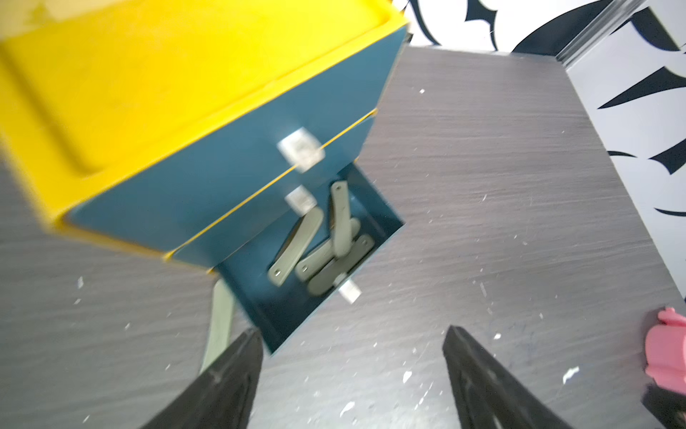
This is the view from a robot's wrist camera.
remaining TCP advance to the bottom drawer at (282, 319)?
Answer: 12.9 centimeters
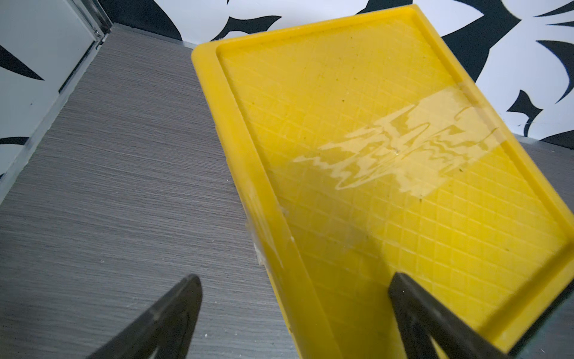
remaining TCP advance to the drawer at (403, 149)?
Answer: 4.9 centimeters
